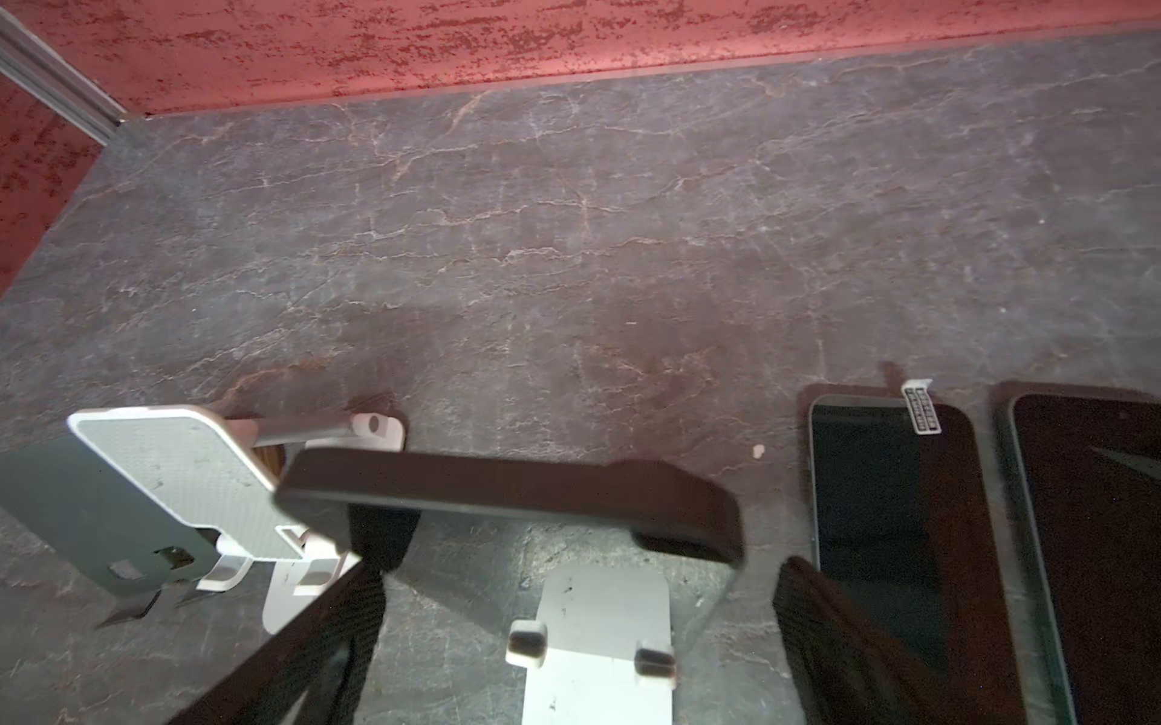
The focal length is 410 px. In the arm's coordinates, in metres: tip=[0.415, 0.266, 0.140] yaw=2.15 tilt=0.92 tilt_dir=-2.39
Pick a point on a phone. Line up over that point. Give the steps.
Phone: pixel (904, 547)
Where the gripper would land: (625, 567)
Gap right in the image ≈ 0.126 m
Gap up in the image ≈ 0.006 m
Image right, in the arm's axes = (cos(yaw), sin(yaw)) = (cos(2.15), sin(2.15)) = (-0.547, 0.837)
Image up, in the arm's axes = (-sin(yaw), cos(yaw)) = (-0.837, -0.547)
Move = gap right * image right + gap up * image up = 0.126 * (-0.547, 0.837) + 0.006 * (-0.837, -0.547) = (-0.074, 0.102) m
New position = tip + move = (0.415, 0.266) + (-0.074, 0.102) = (0.341, 0.368) m
Distance to move = sqrt((-0.074)^2 + 0.102^2) = 0.126 m
Lined up before moving (within 0.02 m)? 0.126 >= 0.02, so no
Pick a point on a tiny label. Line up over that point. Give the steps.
Tiny label: pixel (921, 409)
Where the gripper would land: (625, 567)
Gap right in the image ≈ 0.149 m
Gap up in the image ≈ 0.064 m
Image right, in the arm's axes = (cos(yaw), sin(yaw)) = (cos(2.15), sin(2.15)) = (-0.547, 0.837)
Image up, in the arm's axes = (-sin(yaw), cos(yaw)) = (-0.837, -0.547)
Move = gap right * image right + gap up * image up = 0.149 * (-0.547, 0.837) + 0.064 * (-0.837, -0.547) = (-0.135, 0.090) m
New position = tip + move = (0.415, 0.266) + (-0.135, 0.090) = (0.280, 0.356) m
Distance to move = sqrt((-0.135)^2 + 0.090^2) = 0.162 m
Lined up before moving (within 0.02 m)? 0.162 >= 0.02, so no
